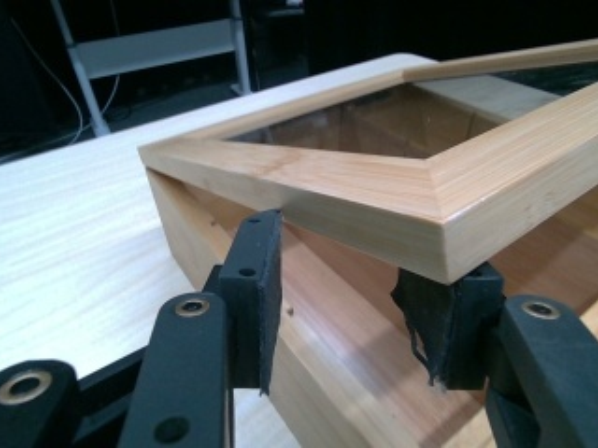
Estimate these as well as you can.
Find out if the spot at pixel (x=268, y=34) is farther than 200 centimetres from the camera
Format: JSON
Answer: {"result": true}
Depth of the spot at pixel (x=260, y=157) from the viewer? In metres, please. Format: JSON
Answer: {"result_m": 0.16}
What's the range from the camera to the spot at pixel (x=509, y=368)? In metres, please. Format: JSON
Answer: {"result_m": 0.07}
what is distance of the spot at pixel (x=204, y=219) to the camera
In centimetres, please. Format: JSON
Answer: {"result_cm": 21}
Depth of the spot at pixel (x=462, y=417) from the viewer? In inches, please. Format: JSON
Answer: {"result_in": 8}
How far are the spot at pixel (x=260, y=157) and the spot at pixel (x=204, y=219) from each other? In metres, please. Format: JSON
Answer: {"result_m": 0.07}
